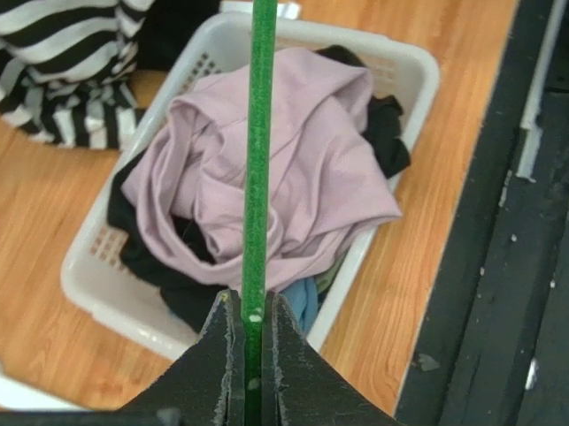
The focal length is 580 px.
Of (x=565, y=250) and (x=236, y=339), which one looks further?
(x=565, y=250)

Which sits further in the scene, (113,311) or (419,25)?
(419,25)

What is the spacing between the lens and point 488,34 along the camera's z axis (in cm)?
65.9

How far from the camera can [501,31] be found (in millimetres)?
656

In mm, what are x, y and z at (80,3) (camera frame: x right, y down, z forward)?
(-216, -221, 603)

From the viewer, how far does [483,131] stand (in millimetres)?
615

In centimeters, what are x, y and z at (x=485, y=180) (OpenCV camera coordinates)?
(20.5, -3.3, 60.2)

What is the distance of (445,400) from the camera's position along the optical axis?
20.33 inches

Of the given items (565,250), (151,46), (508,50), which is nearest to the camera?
(565,250)

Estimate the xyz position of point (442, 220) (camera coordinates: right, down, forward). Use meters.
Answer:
(0.157, 0.008, 0.581)

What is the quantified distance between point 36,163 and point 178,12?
0.28 m

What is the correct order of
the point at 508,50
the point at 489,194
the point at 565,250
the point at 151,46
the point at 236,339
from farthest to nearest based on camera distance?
the point at 151,46 > the point at 508,50 > the point at 489,194 > the point at 565,250 > the point at 236,339

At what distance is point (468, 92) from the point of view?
635 millimetres

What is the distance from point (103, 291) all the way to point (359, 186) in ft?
0.88

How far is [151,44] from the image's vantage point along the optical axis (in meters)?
0.69

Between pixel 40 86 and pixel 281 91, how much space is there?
33.4 cm

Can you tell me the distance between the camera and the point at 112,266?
57.2 cm

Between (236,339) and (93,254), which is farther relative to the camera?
(93,254)

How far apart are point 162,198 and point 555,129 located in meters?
0.39

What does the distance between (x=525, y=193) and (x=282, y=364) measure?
0.53 metres

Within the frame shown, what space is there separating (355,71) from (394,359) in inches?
10.44

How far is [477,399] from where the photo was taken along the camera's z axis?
0.50m

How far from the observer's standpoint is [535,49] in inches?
25.06
